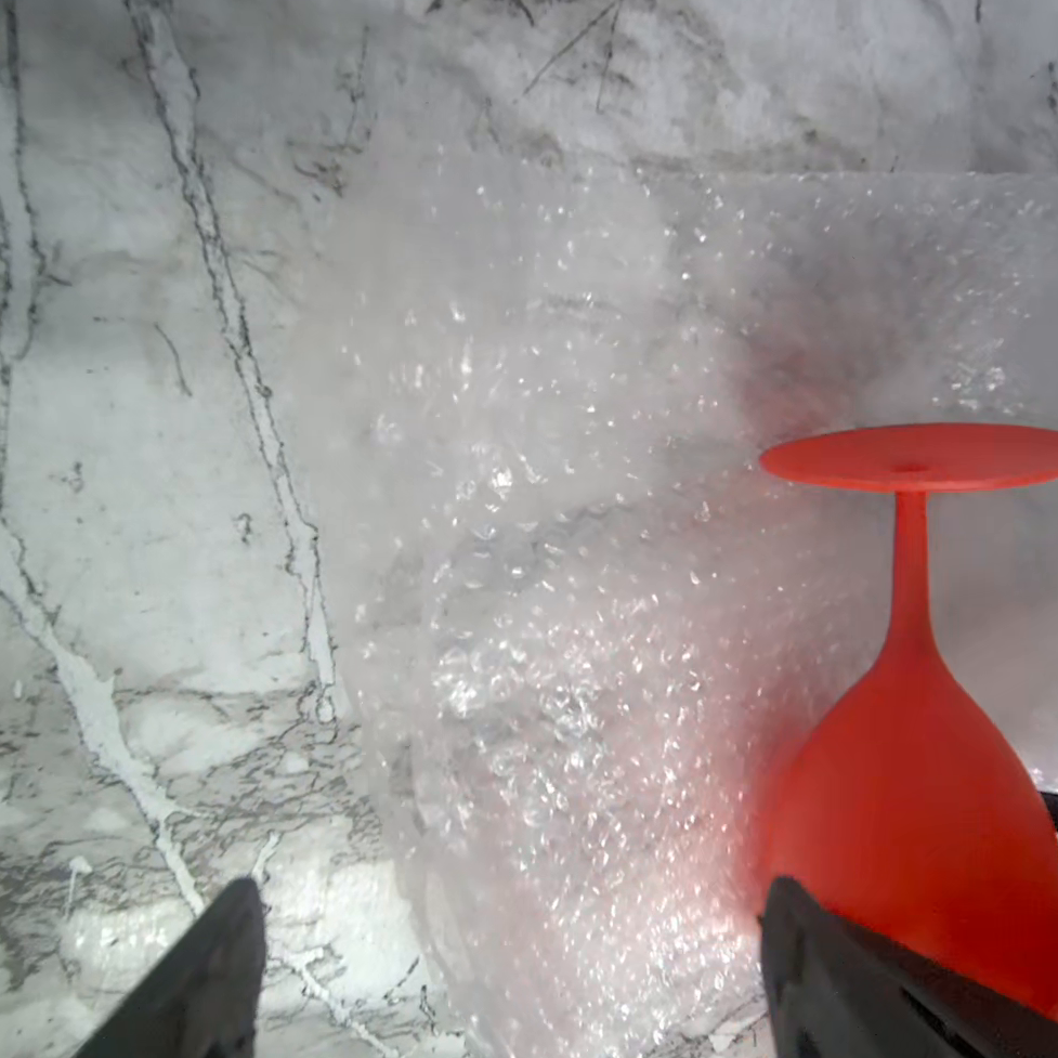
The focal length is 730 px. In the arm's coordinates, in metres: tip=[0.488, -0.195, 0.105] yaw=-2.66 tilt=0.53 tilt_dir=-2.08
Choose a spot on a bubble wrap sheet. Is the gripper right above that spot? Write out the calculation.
Bubble wrap sheet: pixel (608, 614)
Going straight down, the gripper lands at: (334, 661)
Offset right in the image ≈ 0.077 m
Offset up in the image ≈ 0.000 m
Image right, in the arm's axes = (cos(yaw), sin(yaw)) = (cos(-2.66), sin(-2.66)) = (-0.886, -0.463)
Image up, in the arm's axes = (-sin(yaw), cos(yaw)) = (0.463, -0.886)
Move = offset right · image right + offset up · image up = 0.077 · (-0.886, -0.463) + 0.000 · (0.463, -0.886) = (-0.068, -0.036) m
New position = tip + move = (0.488, -0.195) + (-0.068, -0.036) = (0.420, -0.231) m
Distance to move = √((-0.068)² + (-0.036)²) = 0.077 m
Lined up (within 0.02 m)? 0.077 ≥ 0.02, so no
